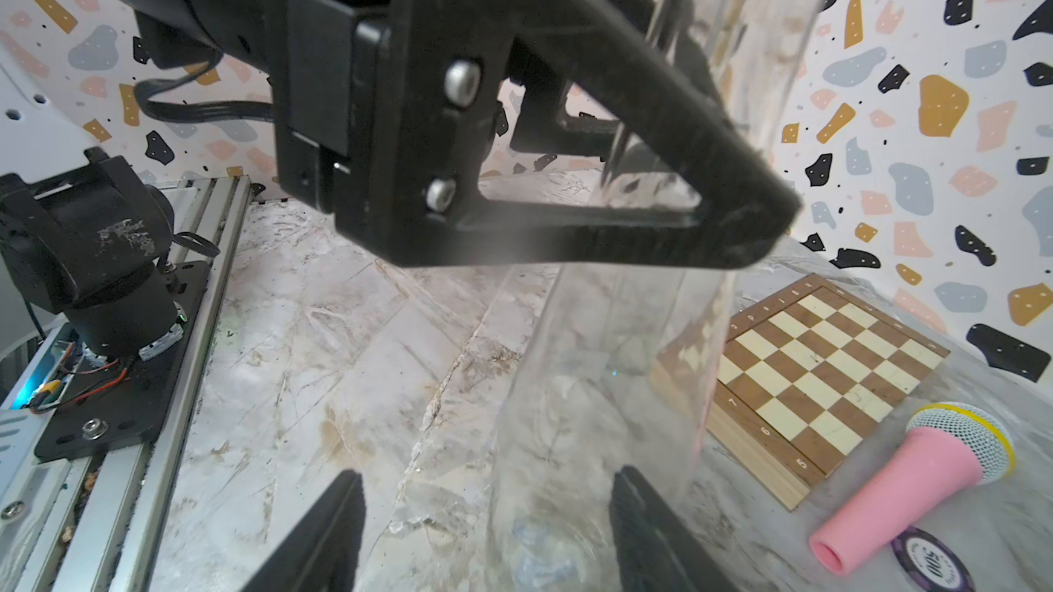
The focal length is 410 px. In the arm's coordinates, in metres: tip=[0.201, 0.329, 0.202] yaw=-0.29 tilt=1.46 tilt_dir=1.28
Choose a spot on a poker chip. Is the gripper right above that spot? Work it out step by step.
Poker chip: at (930, 563)
Spot straight below the gripper: below the image
Offset right in the image ≈ 0.289 m
Offset up in the image ≈ 0.067 m
Image right, in the arm's axes = (cos(yaw), sin(yaw)) = (cos(-0.29), sin(-0.29)) = (0.958, -0.286)
Image up, in the arm's axes = (-sin(yaw), cos(yaw)) = (0.286, 0.958)
Move = offset right × image right + offset up × image up = 0.289 × (0.958, -0.286) + 0.067 × (0.286, 0.958) = (0.296, -0.018) m
New position = tip + move = (0.201, 0.329) + (0.296, -0.018) = (0.497, 0.311) m
Distance to move = √(0.296² + (-0.018)²) = 0.297 m
Lined up (within 0.02 m)? 0.297 ≥ 0.02, so no
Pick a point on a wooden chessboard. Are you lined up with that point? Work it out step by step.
Wooden chessboard: at (821, 361)
Spot straight below the gripper: below the image
Offset right in the image ≈ 0.288 m
Offset up in the image ≈ 0.195 m
Image right, in the arm's axes = (cos(yaw), sin(yaw)) = (cos(-0.29), sin(-0.29)) = (0.958, -0.286)
Image up, in the arm's axes = (-sin(yaw), cos(yaw)) = (0.286, 0.958)
Move = offset right × image right + offset up × image up = 0.288 × (0.958, -0.286) + 0.195 × (0.286, 0.958) = (0.332, 0.104) m
New position = tip + move = (0.201, 0.329) + (0.332, 0.104) = (0.533, 0.433) m
Distance to move = √(0.332² + 0.104²) = 0.348 m
Lined up (within 0.02 m)? 0.348 ≥ 0.02, so no
